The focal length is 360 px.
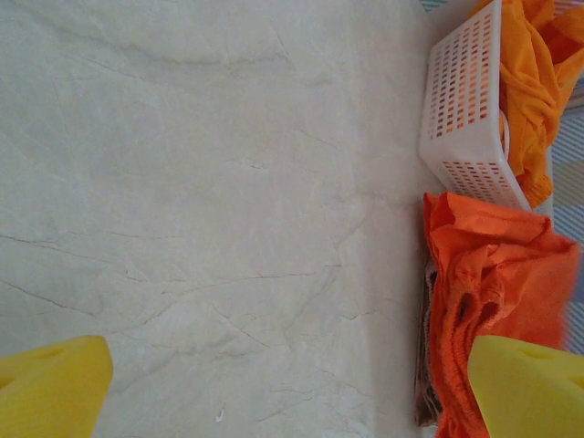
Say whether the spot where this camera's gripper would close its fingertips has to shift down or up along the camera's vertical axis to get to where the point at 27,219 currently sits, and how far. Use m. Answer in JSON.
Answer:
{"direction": "up", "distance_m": 0.036}

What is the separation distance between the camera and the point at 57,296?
0.543 ft

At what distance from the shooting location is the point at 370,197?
37.8cm

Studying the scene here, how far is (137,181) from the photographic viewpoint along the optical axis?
19.8 centimetres

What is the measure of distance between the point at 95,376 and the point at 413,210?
0.422 metres

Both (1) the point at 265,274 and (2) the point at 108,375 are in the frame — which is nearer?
(2) the point at 108,375

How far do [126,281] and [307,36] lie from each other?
0.259 meters

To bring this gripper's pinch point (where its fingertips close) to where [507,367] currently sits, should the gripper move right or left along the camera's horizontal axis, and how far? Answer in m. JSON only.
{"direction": "right", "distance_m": 0.048}

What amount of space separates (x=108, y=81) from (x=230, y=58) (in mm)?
94

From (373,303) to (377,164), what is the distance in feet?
0.488

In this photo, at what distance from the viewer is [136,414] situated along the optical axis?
18.7 cm

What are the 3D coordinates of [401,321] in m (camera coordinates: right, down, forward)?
(0.129, 0.115, 0.404)

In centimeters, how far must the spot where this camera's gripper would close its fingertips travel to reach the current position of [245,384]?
16.7

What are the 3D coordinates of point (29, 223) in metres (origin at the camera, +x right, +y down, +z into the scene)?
(-0.116, 0.001, 0.160)

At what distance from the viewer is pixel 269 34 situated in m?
0.284

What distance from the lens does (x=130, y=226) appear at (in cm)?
19.3

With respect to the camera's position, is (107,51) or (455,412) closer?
(107,51)

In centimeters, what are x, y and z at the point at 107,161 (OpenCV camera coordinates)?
(-9.4, -3.1, 18.7)

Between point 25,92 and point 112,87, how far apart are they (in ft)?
0.136

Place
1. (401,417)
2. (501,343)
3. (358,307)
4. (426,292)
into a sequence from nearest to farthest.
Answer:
(501,343) < (358,307) < (401,417) < (426,292)

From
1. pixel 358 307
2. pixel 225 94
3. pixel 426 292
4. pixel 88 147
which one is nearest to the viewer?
pixel 88 147

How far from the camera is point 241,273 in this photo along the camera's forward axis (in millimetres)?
245

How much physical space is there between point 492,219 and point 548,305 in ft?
0.388

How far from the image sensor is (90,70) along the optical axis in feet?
0.604

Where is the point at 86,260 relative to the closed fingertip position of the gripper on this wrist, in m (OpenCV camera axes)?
(-0.100, -0.015, 0.083)

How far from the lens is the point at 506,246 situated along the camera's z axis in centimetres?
42.8

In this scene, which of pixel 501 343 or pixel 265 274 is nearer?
pixel 501 343
